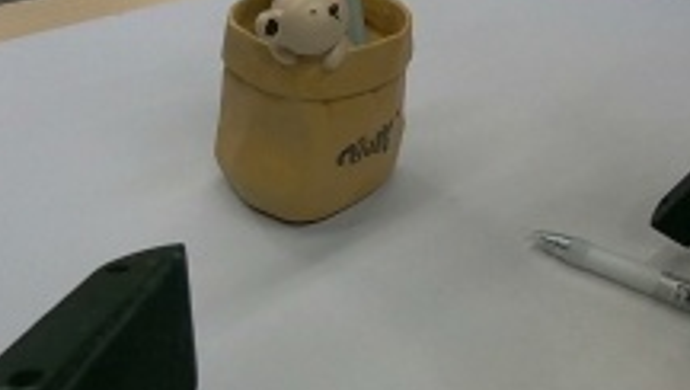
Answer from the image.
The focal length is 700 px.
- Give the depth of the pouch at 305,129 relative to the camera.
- 27.3 cm.
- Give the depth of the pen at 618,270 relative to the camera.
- 27.8 cm.
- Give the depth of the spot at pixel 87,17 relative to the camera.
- 49.2 cm.
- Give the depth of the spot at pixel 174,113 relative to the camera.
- 36.7 cm.
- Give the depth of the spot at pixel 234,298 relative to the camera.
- 26.6 cm.
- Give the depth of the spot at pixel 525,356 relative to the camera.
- 24.9 cm.
